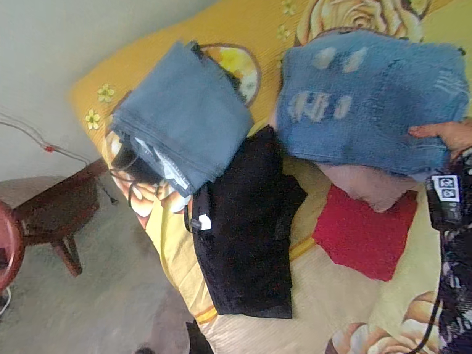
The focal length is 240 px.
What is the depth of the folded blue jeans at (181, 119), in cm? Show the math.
Endpoints: (228, 74), (145, 163)
True size ≈ 24.8 cm
Size in the image = √((228 − 145)² + (163 − 74)²) = 122 px
Depth = focal length × true size ÷ size in the image = 240 × 24.8 ÷ 122 = 48.8 cm
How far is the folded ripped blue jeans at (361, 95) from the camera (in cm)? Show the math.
Endpoints: (277, 103), (469, 103)
True size ≈ 34.0 cm
Size in the image = 469 − 277 = 192 px
Depth = focal length × true size ÷ size in the image = 240 × 34.0 ÷ 192 = 42.5 cm
